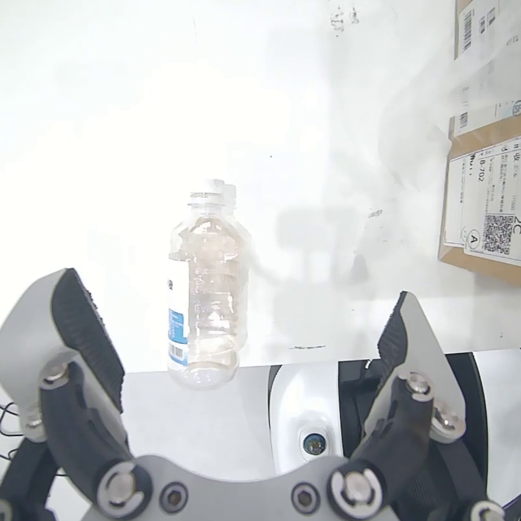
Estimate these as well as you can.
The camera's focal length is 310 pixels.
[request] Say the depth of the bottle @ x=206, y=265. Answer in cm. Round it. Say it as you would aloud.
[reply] Twenty-seven centimetres.
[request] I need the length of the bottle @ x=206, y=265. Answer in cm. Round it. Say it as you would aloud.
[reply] Nineteen centimetres.
